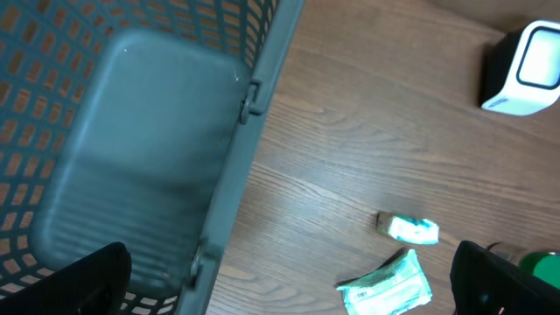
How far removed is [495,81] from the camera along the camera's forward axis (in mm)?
454

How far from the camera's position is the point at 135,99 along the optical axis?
0.419 metres

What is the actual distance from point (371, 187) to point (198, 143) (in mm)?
281

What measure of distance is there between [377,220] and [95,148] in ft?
1.440

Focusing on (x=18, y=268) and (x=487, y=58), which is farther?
(x=487, y=58)

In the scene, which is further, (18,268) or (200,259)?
(18,268)

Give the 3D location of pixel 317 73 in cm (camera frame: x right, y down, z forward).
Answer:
(5.9, -14.4, 47.6)

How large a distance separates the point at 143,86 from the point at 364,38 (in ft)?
1.211

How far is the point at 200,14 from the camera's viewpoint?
349 millimetres

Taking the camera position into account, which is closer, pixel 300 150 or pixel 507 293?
pixel 507 293

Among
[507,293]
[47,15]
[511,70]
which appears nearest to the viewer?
[507,293]

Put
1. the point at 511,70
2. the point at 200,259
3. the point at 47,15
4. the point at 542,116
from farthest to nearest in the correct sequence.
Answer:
the point at 542,116 → the point at 511,70 → the point at 47,15 → the point at 200,259

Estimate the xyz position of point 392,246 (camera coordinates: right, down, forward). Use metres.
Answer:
(0.177, 0.140, 0.453)

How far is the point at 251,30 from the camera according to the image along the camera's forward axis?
0.339m

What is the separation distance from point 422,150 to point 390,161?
2.32 inches

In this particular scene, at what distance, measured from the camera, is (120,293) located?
0.290 ft

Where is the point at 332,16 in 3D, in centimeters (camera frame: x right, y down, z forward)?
(8.7, -24.7, 49.0)

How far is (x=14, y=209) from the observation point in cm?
34.6

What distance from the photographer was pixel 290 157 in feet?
1.497

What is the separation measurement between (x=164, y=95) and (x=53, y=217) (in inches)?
8.95

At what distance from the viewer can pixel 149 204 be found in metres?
0.405

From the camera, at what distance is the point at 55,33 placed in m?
0.331

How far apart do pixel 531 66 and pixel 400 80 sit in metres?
0.184
